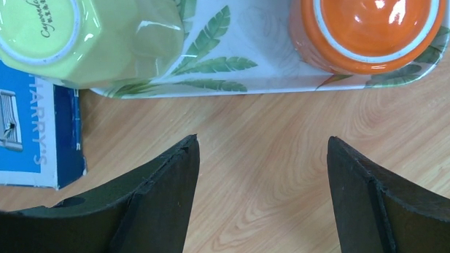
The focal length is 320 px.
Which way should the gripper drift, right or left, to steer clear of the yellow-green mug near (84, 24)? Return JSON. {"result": "right"}
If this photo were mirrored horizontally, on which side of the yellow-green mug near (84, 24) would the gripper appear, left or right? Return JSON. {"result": "left"}
